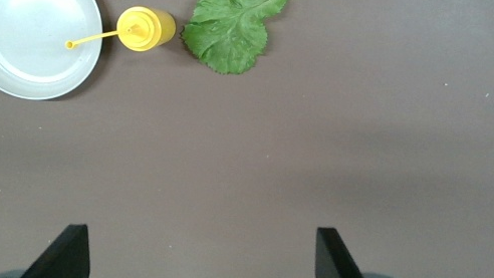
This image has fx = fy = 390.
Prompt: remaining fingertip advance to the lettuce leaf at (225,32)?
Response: Around 39.2 cm to go.

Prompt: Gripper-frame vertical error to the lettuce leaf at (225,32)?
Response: Go 10.2 cm up.

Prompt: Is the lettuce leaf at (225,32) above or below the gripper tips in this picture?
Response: In the picture, the lettuce leaf at (225,32) is above the gripper tips.

